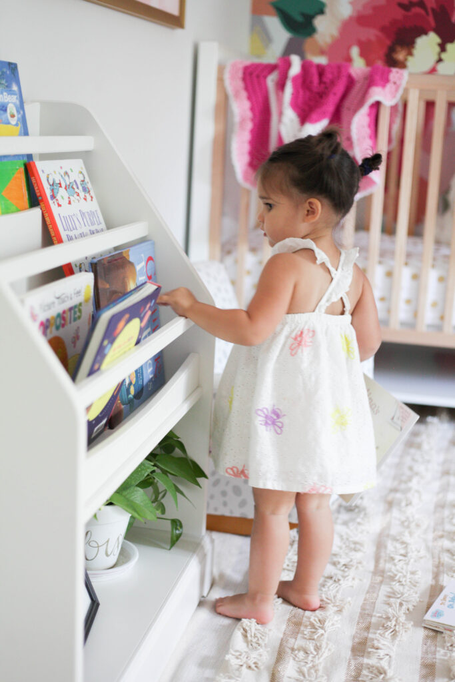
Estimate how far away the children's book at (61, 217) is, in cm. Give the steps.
Edge pixels: (49, 160), (88, 271)
True size ≈ 19.2 cm
Size in the image = sqrt((88 - 49)^2 + (271 - 160)^2) = 118 px
Focal length ≈ 690 px
Distance = focal length * true size / size in the image = 690 * 19.2 / 118 = 112.3 cm
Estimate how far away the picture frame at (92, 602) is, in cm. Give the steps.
Edge pixels: (86, 571), (85, 642)
True size ≈ 11.3 cm
Size in the image = sqrt((86 - 85)^2 + (642 - 571)^2) = 71 px
Distance = focal length * true size / size in the image = 690 * 11.3 / 71 = 109.8 cm
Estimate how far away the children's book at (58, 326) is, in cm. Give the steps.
Edge pixels: (70, 276), (70, 376)
True size ≈ 13.7 cm
Size in the image = 376 - 276 = 100 px
Distance = focal length * true size / size in the image = 690 * 13.7 / 100 = 94.5 cm
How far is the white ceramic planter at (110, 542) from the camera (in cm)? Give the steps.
Edge pixels: (112, 505), (92, 571)
True size ≈ 12.2 cm
Size in the image = sqrt((112 - 92)^2 + (571 - 505)^2) = 69 px
Distance = focal length * true size / size in the image = 690 * 12.2 / 69 = 122.0 cm
